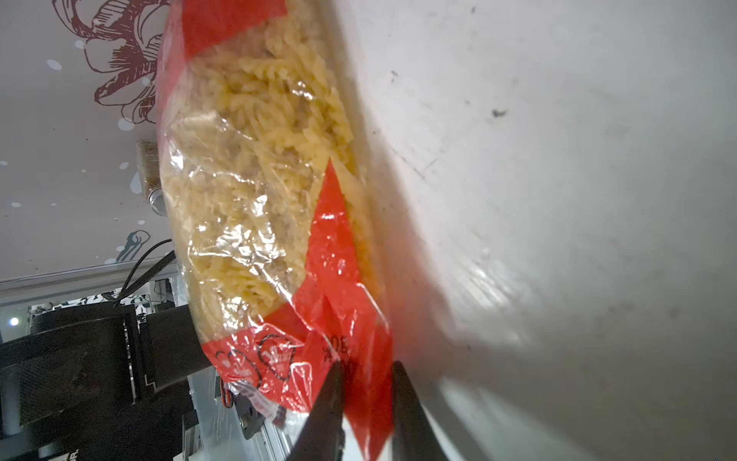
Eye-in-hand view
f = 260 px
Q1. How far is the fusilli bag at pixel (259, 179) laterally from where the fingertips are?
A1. Left: 4.0 cm

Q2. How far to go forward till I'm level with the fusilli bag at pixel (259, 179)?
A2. 3.4 cm

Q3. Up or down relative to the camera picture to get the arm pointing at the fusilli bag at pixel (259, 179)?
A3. Up

